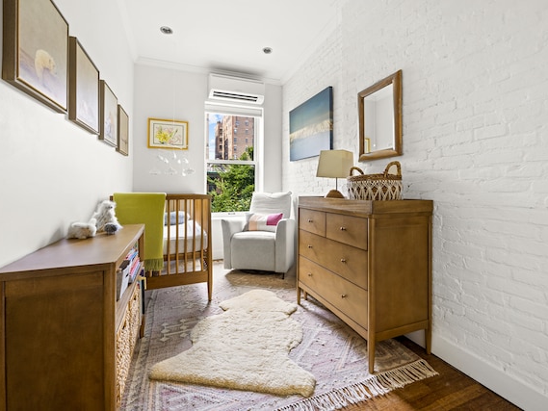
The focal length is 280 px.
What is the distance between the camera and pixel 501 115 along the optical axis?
4.38ft

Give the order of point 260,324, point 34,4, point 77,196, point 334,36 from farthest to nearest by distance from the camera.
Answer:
point 334,36, point 260,324, point 77,196, point 34,4

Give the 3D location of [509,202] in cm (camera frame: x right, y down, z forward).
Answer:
(113, -1, 131)

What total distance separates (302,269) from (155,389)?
1312 millimetres

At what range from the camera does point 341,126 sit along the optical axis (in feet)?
9.25

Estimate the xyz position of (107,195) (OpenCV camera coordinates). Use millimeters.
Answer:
(-1374, -80, 2346)

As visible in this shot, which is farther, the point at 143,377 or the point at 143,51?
the point at 143,51

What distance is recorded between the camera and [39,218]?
1.19m

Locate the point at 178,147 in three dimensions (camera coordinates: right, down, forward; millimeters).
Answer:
(-1334, -812, 3960)

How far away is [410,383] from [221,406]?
3.20 ft

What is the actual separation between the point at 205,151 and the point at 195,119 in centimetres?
47

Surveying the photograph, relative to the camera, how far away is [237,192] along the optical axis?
4.42 meters

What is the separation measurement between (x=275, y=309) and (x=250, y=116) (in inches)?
120

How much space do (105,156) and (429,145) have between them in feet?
7.92

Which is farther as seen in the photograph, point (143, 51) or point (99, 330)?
point (143, 51)

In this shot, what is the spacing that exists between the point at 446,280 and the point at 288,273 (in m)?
1.93

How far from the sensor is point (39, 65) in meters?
1.14

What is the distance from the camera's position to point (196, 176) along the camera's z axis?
13.3 ft

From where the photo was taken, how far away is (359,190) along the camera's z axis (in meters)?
1.74

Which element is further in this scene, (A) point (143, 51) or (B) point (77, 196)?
(A) point (143, 51)

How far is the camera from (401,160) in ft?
6.51

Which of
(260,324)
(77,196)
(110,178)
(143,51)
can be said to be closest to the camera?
(77,196)

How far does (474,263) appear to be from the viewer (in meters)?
1.49
